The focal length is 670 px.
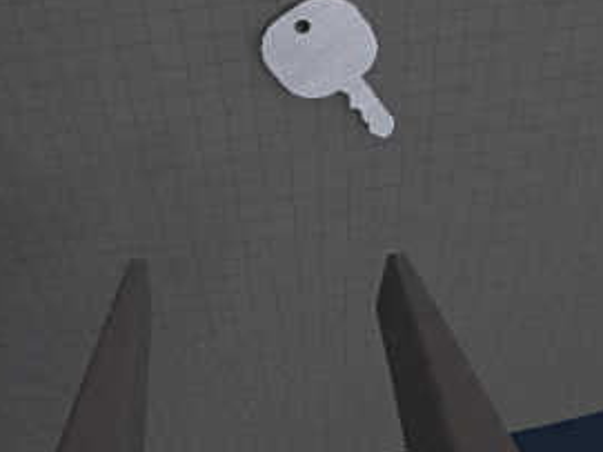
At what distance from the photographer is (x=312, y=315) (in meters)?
0.243

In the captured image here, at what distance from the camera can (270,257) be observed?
219 millimetres

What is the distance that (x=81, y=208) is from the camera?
0.643ft

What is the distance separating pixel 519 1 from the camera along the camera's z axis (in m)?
0.163

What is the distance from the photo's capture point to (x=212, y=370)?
263mm

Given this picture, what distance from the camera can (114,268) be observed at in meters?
0.216
